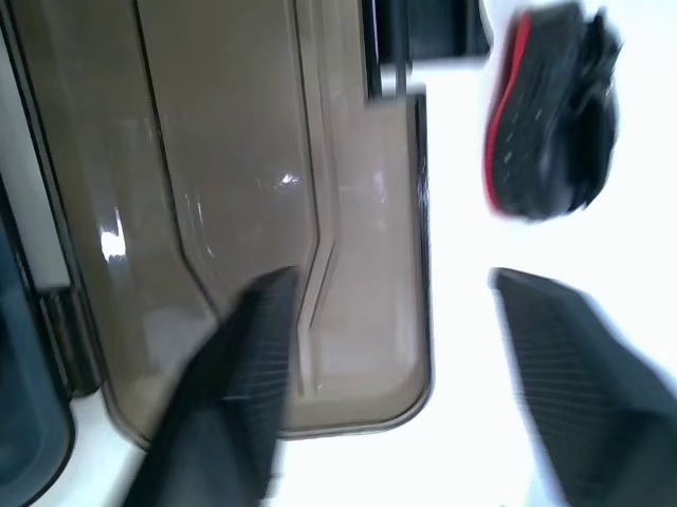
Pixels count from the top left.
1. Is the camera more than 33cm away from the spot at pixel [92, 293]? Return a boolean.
False
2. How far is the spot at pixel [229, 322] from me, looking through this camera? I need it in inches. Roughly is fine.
3in.
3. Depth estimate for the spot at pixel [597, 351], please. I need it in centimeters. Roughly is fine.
7cm.
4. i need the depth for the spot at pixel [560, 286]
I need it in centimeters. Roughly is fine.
8cm.
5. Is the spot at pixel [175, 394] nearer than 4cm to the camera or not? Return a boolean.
False
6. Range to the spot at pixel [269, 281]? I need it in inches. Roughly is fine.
3in.
